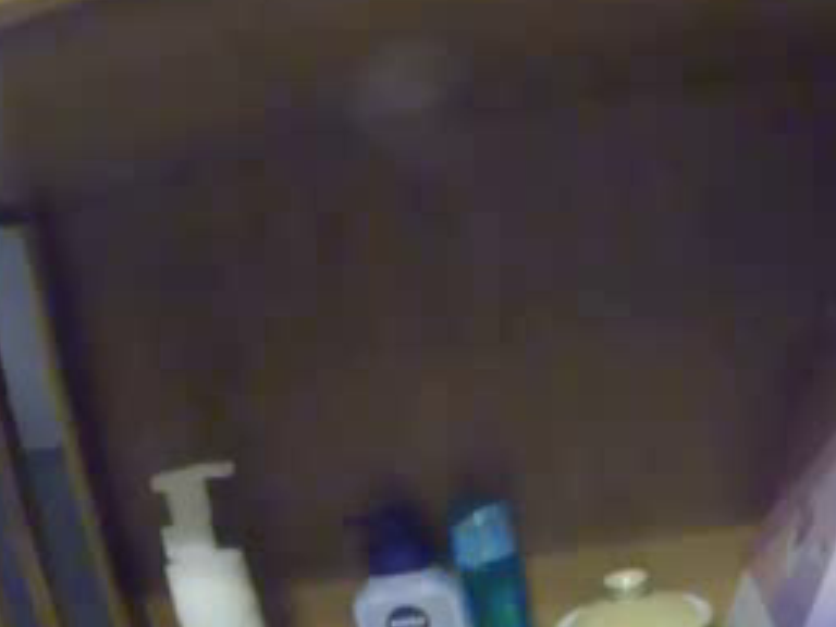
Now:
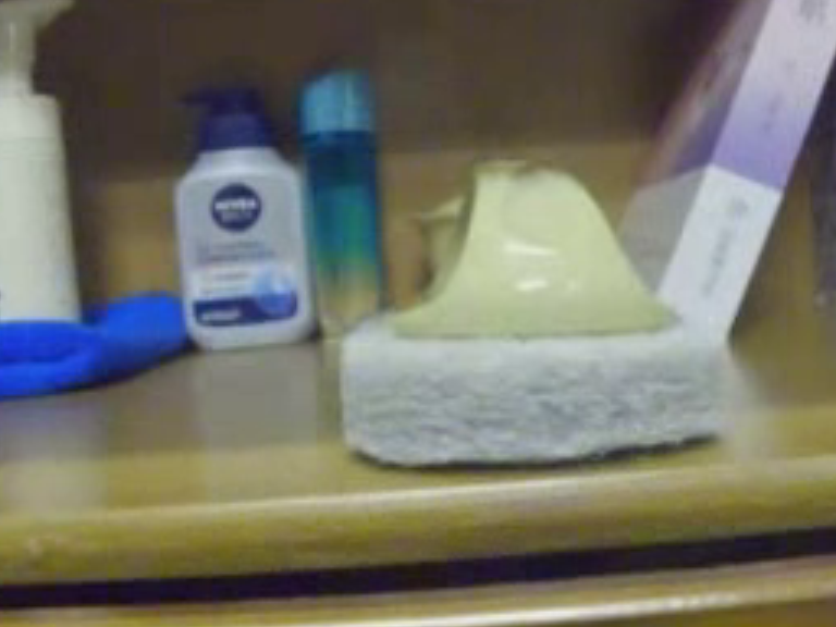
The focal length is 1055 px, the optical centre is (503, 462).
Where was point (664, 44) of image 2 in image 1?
[762, 433]
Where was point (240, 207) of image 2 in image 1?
[411, 624]
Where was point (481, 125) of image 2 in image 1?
[608, 517]
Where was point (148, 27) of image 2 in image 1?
[297, 435]
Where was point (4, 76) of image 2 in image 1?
[191, 538]
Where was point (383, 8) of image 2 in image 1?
[512, 411]
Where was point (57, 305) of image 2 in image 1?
out of view
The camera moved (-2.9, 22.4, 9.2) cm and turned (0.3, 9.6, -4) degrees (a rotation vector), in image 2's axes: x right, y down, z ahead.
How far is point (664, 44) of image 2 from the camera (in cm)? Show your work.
Same point in image 1: (762, 433)
Lens distortion: too large to triangulate
Depth by eye ≈ 48.1 cm
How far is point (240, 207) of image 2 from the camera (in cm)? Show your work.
Same point in image 1: (411, 624)
Lens distortion: too large to triangulate
Depth by eye ≈ 45.4 cm
